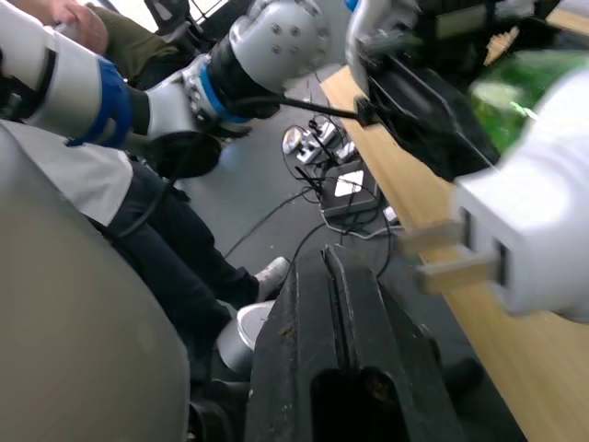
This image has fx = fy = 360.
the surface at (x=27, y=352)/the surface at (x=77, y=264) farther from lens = surface at (x=77, y=264)
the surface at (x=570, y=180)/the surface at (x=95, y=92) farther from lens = surface at (x=95, y=92)
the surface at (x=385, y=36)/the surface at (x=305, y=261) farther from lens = surface at (x=385, y=36)
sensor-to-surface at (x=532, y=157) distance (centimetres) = 8.3
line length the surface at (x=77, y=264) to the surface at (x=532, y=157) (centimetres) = 18.6
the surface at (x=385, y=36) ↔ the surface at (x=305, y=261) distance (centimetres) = 10.1
